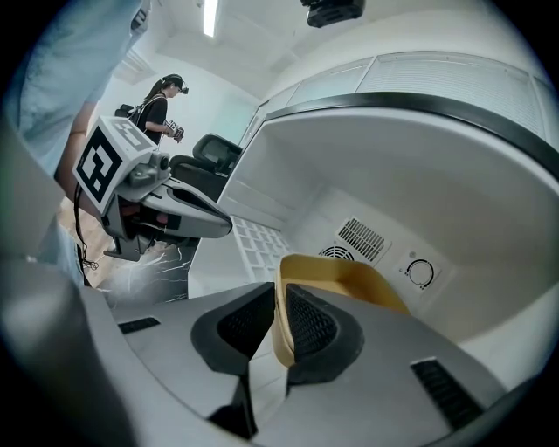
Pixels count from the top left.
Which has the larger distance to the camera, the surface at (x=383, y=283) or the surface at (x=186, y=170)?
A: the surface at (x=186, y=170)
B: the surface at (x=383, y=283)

A: the surface at (x=186, y=170)

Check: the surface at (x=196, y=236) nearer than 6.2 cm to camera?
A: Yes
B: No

B: No

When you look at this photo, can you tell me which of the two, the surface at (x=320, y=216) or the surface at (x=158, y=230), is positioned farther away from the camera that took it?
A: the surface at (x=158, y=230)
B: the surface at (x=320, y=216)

B: the surface at (x=320, y=216)

